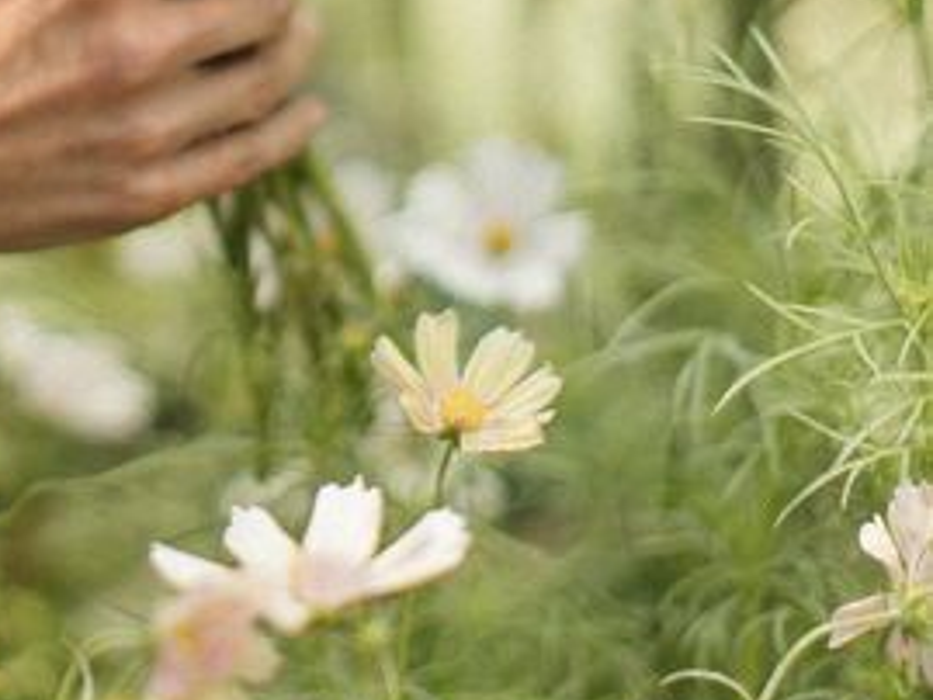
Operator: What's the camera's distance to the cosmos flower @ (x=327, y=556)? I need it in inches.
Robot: 37.7
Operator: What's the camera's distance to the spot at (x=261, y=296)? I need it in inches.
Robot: 47.9
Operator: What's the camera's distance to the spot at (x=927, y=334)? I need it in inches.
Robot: 41.3
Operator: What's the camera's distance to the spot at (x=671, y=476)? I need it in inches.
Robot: 45.9
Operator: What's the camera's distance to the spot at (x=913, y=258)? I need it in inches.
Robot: 41.9
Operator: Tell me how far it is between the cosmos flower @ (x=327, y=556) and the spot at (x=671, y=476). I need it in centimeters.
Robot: 22.9
